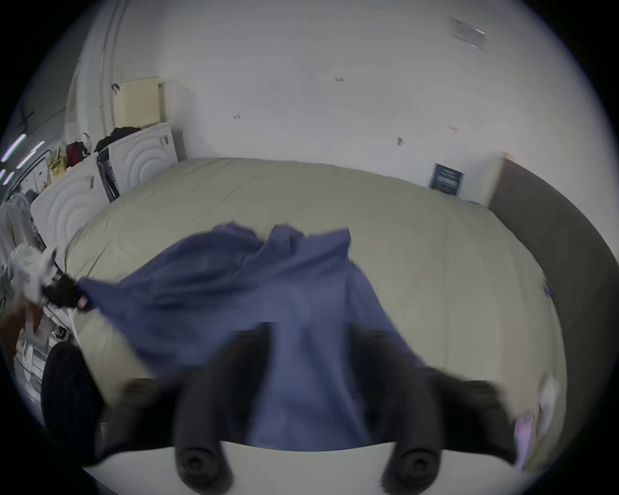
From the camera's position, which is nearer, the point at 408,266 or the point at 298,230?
the point at 408,266

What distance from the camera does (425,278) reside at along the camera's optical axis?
0.313 m

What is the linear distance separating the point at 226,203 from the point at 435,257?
23.25 inches

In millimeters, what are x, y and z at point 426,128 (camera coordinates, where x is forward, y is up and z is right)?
(634, 570, 558)

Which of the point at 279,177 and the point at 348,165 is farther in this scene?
the point at 348,165

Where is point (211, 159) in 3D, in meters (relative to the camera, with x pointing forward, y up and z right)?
(1.016, 0.589, -0.653)

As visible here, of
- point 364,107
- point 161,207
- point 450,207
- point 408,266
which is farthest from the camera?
point 364,107

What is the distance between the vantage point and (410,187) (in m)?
0.737

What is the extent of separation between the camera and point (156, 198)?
0.577m

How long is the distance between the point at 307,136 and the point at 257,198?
1.869ft

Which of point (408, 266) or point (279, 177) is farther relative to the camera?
point (279, 177)

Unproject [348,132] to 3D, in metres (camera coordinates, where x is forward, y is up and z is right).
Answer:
(0.791, 0.579, 0.196)

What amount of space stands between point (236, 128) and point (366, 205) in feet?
3.272

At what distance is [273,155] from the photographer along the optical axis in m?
1.002

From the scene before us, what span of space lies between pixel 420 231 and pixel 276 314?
421 millimetres

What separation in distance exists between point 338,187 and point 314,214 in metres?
0.225

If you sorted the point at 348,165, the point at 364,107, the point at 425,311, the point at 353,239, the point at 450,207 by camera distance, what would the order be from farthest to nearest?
1. the point at 348,165
2. the point at 364,107
3. the point at 450,207
4. the point at 353,239
5. the point at 425,311

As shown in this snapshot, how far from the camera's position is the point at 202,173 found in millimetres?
779

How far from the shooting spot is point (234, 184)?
0.636m

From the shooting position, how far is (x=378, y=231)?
0.432 meters

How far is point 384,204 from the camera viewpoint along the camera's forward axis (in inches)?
21.78

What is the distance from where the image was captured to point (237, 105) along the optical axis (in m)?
0.849

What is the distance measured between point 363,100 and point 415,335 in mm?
949
